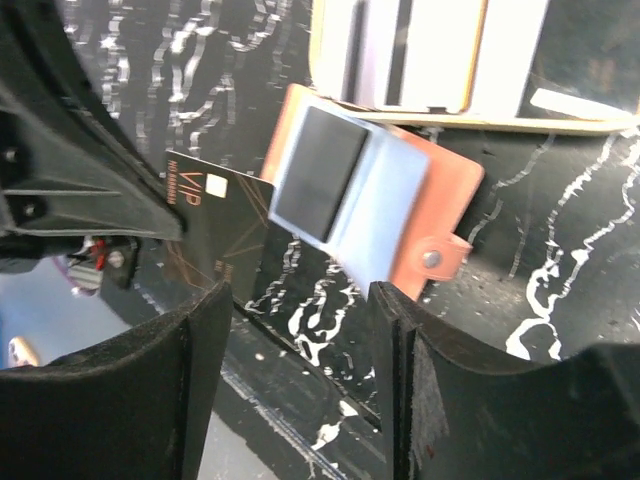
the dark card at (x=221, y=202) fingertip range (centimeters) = 7.0
